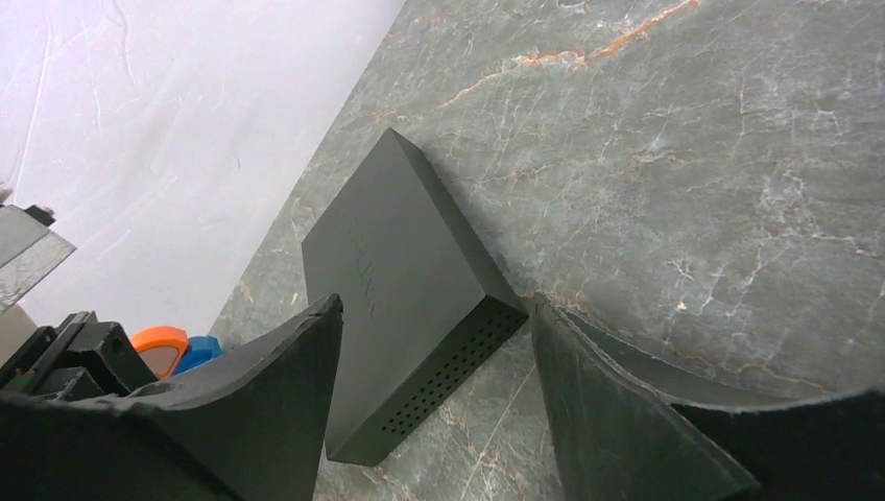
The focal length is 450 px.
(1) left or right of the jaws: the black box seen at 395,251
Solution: Pretty sure it's left.
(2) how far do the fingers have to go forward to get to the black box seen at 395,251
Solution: That'd be 0.051 metres.
